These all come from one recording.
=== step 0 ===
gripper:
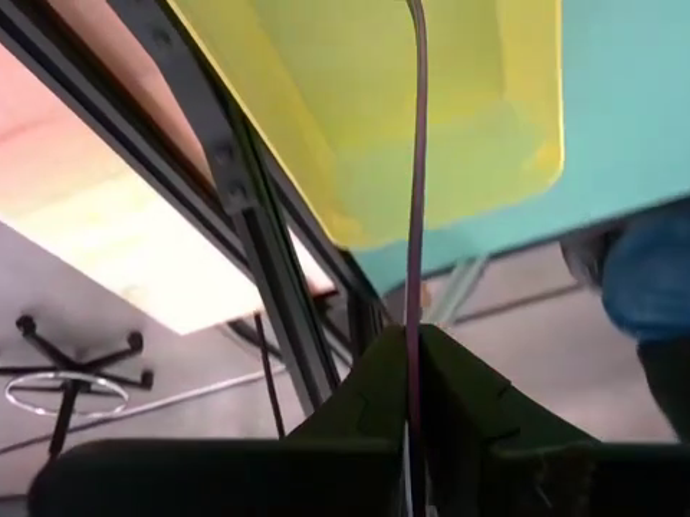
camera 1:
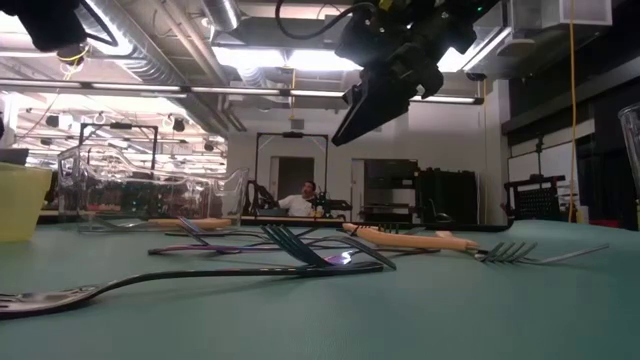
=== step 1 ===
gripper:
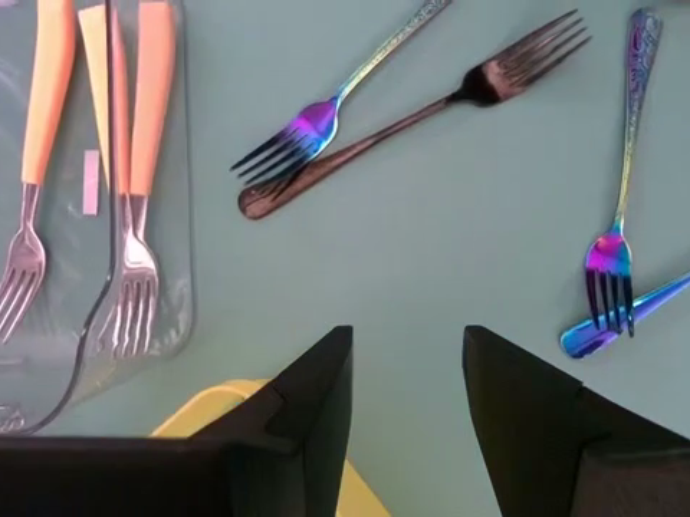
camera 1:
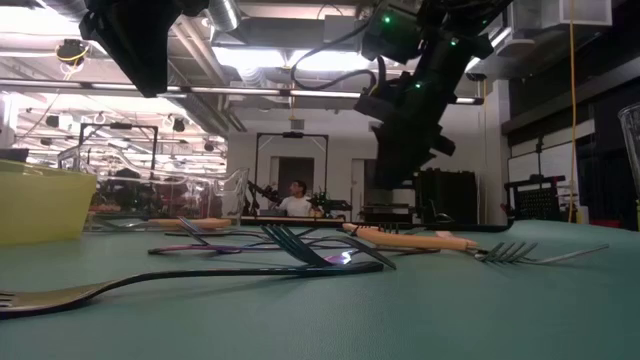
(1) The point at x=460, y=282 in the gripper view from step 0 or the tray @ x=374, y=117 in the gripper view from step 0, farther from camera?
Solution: the point at x=460, y=282 in the gripper view from step 0
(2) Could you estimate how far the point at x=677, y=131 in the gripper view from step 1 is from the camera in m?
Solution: Close to 0.241 m.
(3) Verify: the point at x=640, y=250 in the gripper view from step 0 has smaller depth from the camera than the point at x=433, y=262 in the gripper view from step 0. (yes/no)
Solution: No.
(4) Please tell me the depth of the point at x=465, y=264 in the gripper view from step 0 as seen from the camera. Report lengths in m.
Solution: Around 0.398 m.
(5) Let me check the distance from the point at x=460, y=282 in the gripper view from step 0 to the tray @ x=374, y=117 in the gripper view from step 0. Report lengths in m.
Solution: It's about 0.171 m.
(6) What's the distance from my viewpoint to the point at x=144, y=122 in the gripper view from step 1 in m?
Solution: Depth: 0.264 m.
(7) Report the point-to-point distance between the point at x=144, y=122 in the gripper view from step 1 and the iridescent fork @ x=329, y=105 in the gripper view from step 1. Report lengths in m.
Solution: approx 0.104 m
